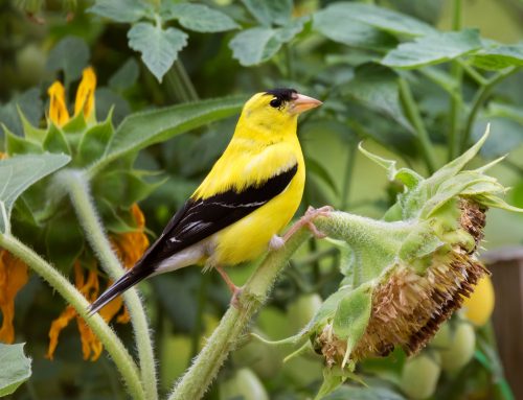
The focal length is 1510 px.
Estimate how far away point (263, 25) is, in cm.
70.1
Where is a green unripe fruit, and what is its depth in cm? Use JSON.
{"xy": [459, 348], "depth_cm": 70.2}
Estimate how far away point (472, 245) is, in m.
0.53
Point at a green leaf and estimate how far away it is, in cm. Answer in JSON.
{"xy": [167, 124], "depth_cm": 63.9}
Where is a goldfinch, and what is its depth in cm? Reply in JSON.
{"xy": [235, 197], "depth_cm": 60.4}
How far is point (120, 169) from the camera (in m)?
0.65
